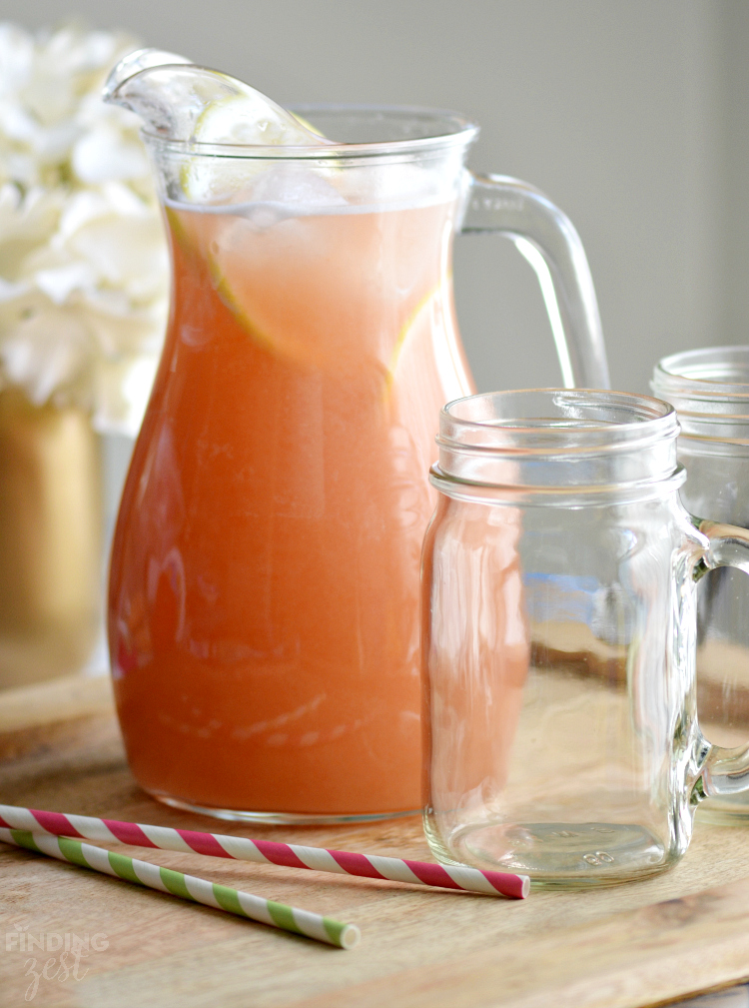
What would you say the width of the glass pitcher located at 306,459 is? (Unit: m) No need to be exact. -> 0.14 m
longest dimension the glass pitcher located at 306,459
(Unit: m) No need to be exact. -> 0.23 m
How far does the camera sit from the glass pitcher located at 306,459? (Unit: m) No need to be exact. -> 0.63 m
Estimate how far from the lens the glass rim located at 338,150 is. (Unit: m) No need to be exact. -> 0.61 m
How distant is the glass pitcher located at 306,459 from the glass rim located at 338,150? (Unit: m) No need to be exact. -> 0.09 m
